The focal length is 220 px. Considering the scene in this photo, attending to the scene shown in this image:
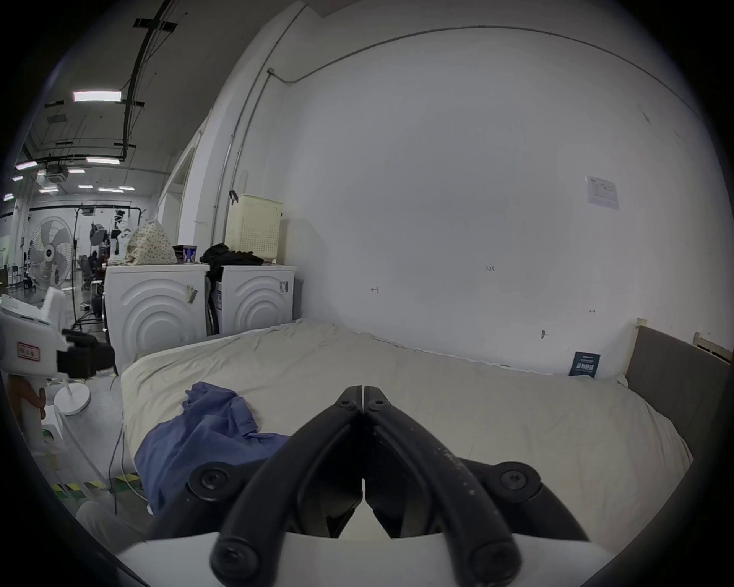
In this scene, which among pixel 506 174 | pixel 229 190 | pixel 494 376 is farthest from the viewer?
pixel 229 190

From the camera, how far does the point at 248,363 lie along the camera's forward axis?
68.7cm

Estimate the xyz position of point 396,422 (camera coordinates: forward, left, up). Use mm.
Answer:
(74, -11, -50)

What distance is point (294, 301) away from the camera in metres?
1.704

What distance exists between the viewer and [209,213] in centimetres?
152.9

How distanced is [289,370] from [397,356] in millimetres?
477

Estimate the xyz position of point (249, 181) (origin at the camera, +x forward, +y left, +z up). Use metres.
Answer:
(1.782, 1.184, 1.127)

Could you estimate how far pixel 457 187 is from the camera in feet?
3.337

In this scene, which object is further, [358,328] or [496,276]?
[358,328]

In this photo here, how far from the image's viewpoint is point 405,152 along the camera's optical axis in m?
1.142

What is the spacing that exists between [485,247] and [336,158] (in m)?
1.205

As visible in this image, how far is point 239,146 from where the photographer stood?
1.578m

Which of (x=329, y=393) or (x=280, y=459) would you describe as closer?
(x=280, y=459)

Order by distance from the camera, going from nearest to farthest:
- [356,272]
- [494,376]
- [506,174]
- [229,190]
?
[494,376]
[506,174]
[356,272]
[229,190]

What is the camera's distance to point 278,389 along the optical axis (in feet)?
1.873

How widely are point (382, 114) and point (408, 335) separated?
1512 mm

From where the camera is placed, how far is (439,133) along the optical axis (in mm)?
1018

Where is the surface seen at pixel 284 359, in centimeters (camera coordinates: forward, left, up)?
(78.1, 32.1, -25.2)

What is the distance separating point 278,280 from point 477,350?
50.21 inches

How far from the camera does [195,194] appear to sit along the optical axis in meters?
1.424

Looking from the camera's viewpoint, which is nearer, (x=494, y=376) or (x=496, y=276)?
(x=494, y=376)

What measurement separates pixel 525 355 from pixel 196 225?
2.536 metres

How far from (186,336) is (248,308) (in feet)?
1.364
